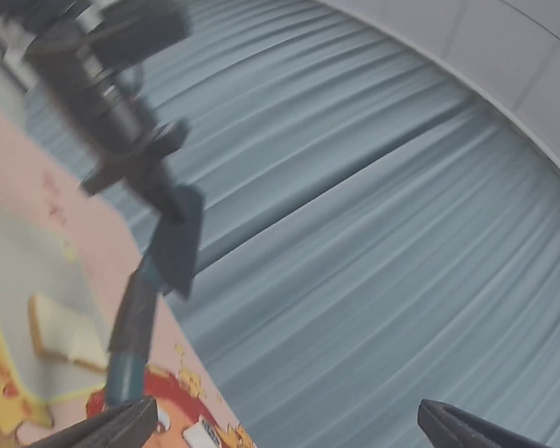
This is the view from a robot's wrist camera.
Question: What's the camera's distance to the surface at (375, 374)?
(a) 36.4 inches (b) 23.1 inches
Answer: (a)

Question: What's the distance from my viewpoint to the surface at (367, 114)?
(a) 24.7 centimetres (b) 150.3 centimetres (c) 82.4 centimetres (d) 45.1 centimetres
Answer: (b)

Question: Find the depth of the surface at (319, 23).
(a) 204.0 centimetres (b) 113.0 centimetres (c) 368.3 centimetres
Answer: (a)

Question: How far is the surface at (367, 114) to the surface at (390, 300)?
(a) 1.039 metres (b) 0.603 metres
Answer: (a)

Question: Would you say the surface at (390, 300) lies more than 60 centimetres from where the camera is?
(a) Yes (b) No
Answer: (a)

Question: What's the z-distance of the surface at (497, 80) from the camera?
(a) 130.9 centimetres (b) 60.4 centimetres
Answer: (a)

